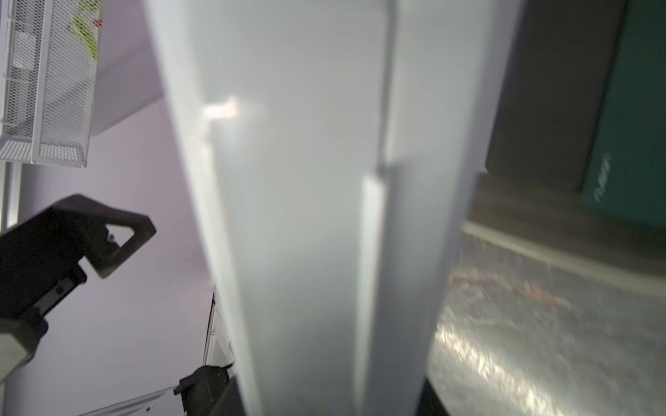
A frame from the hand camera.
the surface at (120, 362) distance from viewpoint: 0.727 metres
the surface at (563, 397) vs the surface at (143, 95) nearer: The surface at (563, 397)
depth reading for the surface at (548, 391): 0.260 metres
the surface at (537, 164) z distance from camera: 0.231 metres
